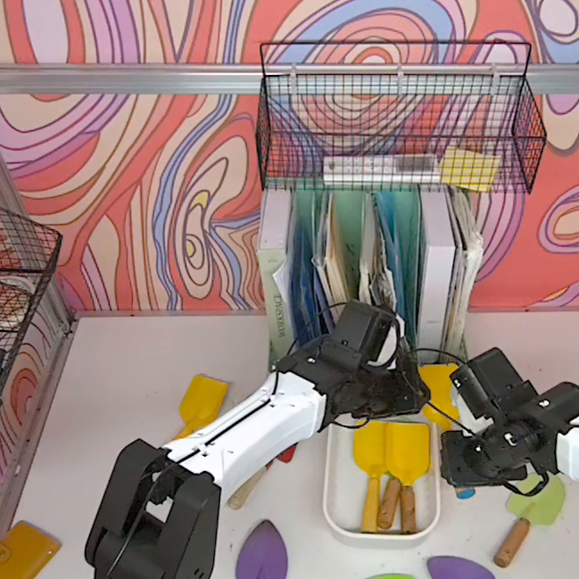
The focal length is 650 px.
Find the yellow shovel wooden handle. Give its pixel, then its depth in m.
(409, 504), 0.958 m
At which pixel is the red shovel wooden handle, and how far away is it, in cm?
(238, 498), 94.4 cm
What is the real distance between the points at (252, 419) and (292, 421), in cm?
4.4
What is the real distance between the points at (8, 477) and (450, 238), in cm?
80.2
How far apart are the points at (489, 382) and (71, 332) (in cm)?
86.4
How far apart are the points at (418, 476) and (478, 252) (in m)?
0.347
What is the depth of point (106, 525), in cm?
54.0
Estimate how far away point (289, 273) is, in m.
0.954
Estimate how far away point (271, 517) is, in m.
0.970
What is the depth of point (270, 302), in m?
1.000
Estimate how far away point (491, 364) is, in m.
0.699
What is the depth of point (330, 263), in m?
0.952
